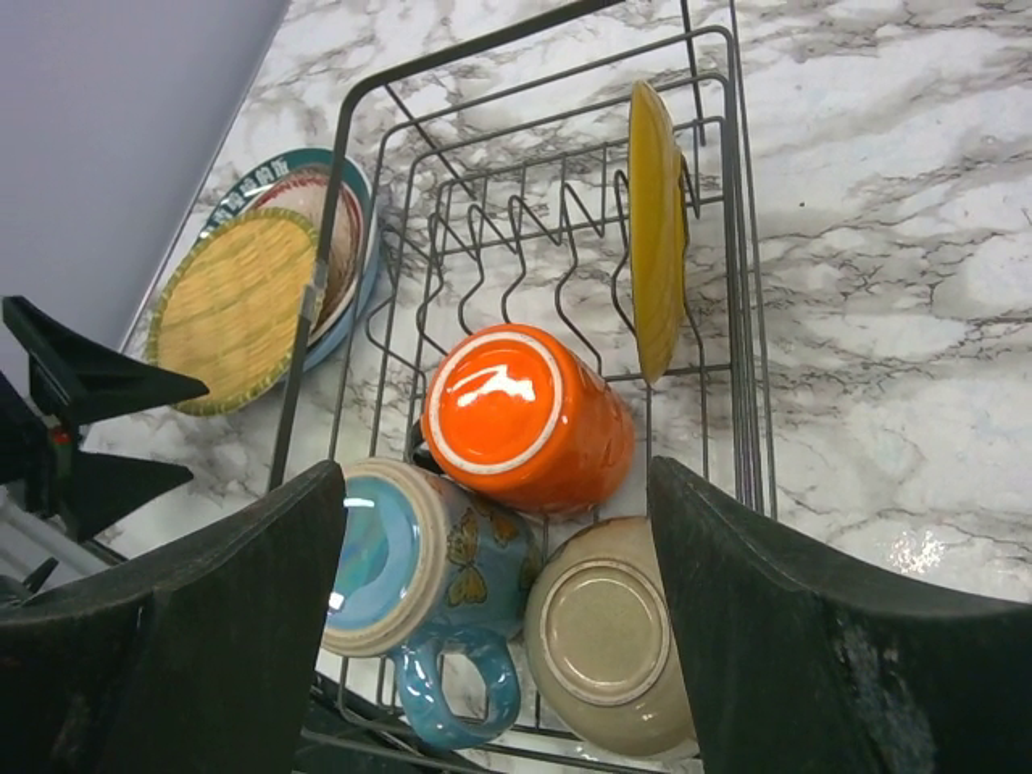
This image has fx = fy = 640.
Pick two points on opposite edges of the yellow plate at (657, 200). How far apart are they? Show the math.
True size: about 13.1 cm
Opposite edges: (655, 92), (662, 374)
Apparent size = sqrt((662 - 655)^2 + (374 - 92)^2) = 282 px
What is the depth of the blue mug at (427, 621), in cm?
26.0
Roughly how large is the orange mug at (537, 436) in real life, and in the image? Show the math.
True size: about 11.5 cm
Opposite edges: (445, 360), (609, 496)
Apparent size = sqrt((609 - 445)^2 + (496 - 360)^2) = 213 px
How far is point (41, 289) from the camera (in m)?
0.623
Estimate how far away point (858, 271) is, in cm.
35.1
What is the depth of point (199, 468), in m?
0.534
